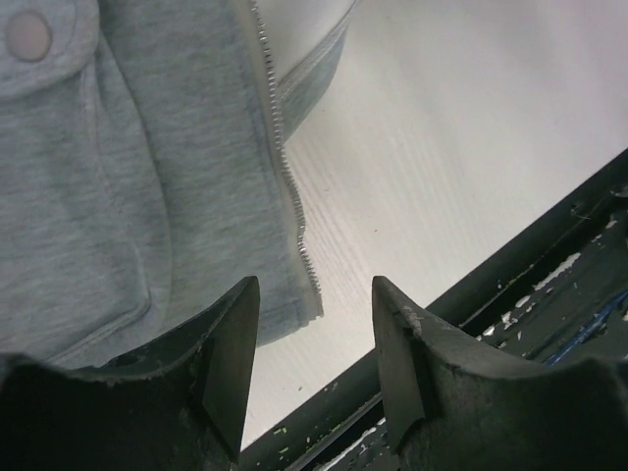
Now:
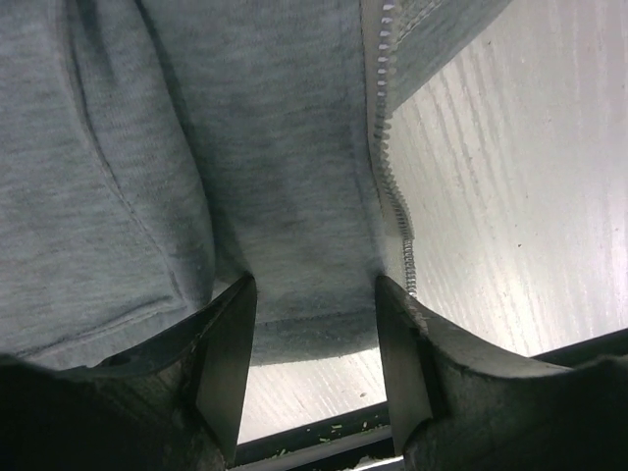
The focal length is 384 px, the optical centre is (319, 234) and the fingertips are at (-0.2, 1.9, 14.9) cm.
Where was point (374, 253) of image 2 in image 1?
[282, 251]
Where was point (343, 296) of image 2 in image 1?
[267, 296]
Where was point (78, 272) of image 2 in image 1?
[45, 299]
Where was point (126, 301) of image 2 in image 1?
[86, 324]
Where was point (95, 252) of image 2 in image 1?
[65, 276]
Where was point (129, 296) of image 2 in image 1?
[90, 318]
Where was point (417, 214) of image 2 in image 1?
[303, 206]
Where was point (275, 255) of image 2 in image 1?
[213, 262]
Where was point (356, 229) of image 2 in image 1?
[269, 228]
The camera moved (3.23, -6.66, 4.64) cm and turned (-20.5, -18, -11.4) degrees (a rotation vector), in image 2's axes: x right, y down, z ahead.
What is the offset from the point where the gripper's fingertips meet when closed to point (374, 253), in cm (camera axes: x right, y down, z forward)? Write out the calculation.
Match in image 1: (282, 251)
Lens distortion: small
Corrected for the turn = (282, 251) rotated by (20.5, 18, 11.4) degrees = (418, 113)
Parallax in y = 113 - 253 = -140 px
Pixels from centre = 113 - 234 = -121 px
Depth = (focal length * move down - pixels from centre * move ahead) / parallax = (384 * (-6.66) - (-121) * 4.64) / (-140) = (-2557.44 - (-561.44)) / (-140) = -1996 / (-140) = 14.3 cm
Right of the camera = (x - centre x) * depth / focal length = (374 - 319) * 14.3 / 384 = 2.0 cm
Down from the camera = (y - centre y) * depth / focal length = (253 - 234) * 14.3 / 384 = 0.7 cm
From the fingertips = (right, down, depth) - fingertips = (2.0, 0.7, 14.3) - (-0.2, 1.9, 14.9) = (2.2, -1.2, -0.6) cm
Between the fingers? maybe
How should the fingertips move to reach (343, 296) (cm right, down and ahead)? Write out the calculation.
Match in image 1: (267, 296)
Lens distortion: small
Corrected for the turn = (267, 296) rotated by (20.5, 18, 11.4) degrees = (392, 157)
Parallax in y = 157 - 296 = -139 px
Pixels from centre = 157 - 234 = -77 px
Depth = (focal length * move down - pixels from centre * move ahead) / parallax = (384 * (-6.66) - (-77) * 4.64) / (-139) = (-2557.44 - (-357.28)) / (-139) = -2200.16 / (-139) = 15.8 cm
Right of the camera = (x - centre x) * depth / focal length = (343 - 319) * 15.8 / 384 = 1.0 cm
Down from the camera = (y - centre y) * depth / focal length = (296 - 234) * 15.8 / 384 = 2.6 cm
From the fingertips = (right, down, depth) - fingertips = (1.0, 2.6, 15.8) - (-0.2, 1.9, 14.9) = (1.2, 0.7, 0.9) cm
Between the fingers? maybe
